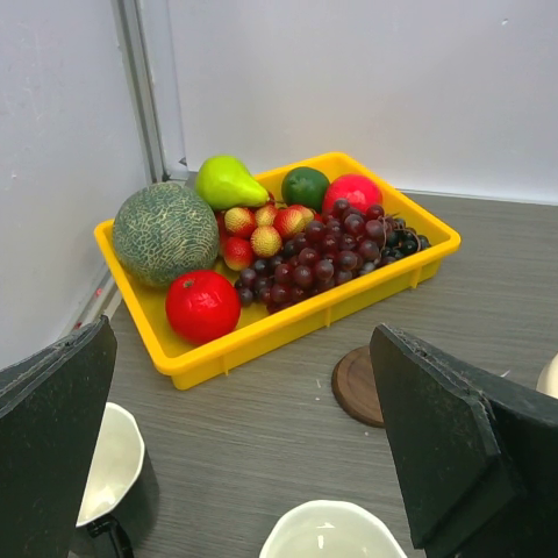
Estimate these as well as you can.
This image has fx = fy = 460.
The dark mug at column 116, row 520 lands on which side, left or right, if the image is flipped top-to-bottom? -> left
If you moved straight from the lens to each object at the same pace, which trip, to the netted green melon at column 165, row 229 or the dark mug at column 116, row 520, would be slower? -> the netted green melon
